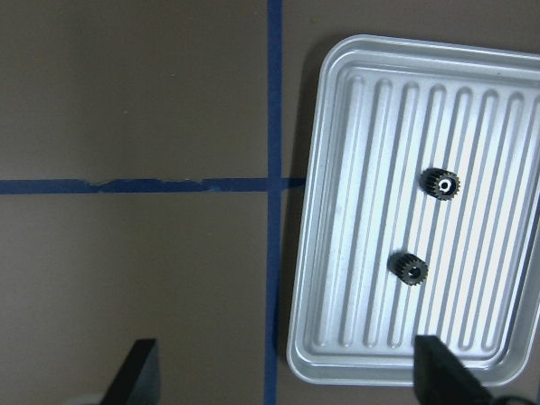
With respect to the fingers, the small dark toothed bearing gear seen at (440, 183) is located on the right.
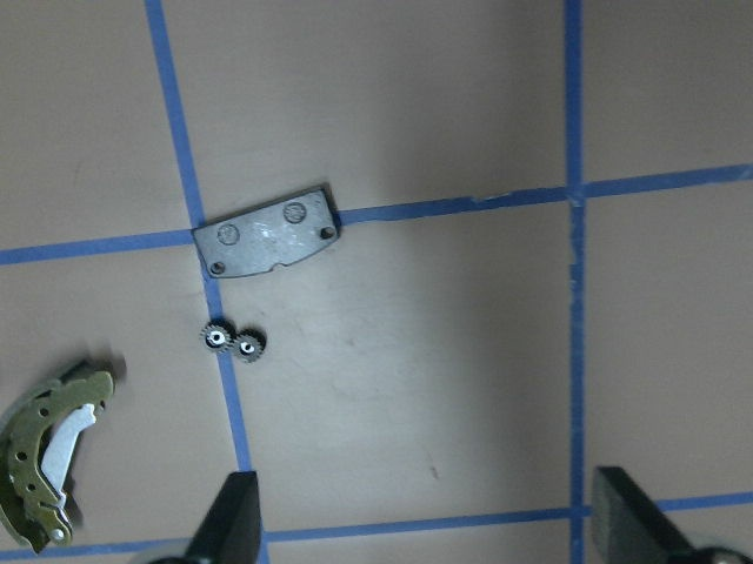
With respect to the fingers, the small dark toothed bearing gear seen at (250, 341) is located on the left.
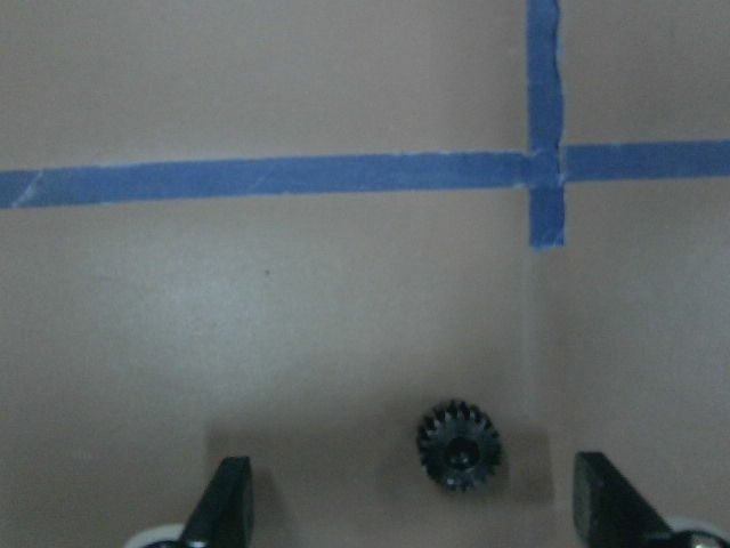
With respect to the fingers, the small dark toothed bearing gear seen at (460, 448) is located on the right.
